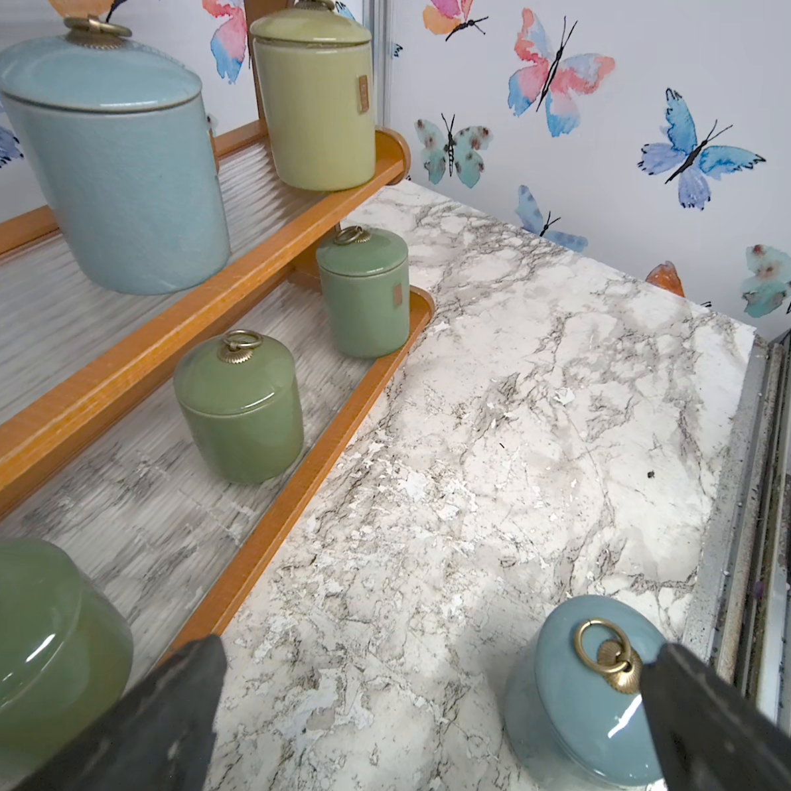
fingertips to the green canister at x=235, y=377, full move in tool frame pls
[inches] left by 4.8, down by 0.9, forward by 7.6
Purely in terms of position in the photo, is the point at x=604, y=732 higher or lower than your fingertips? Lower
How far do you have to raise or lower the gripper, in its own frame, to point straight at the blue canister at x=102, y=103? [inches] up by 4.3
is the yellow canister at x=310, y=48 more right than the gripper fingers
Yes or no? No
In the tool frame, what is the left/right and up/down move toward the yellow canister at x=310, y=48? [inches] left by 2.9, up by 5.8
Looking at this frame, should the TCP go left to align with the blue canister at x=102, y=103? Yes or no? Yes
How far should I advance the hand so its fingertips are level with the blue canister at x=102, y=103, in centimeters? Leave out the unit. 14.7
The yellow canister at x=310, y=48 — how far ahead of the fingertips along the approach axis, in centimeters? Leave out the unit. 27.4
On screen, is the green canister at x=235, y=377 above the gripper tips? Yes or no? Yes
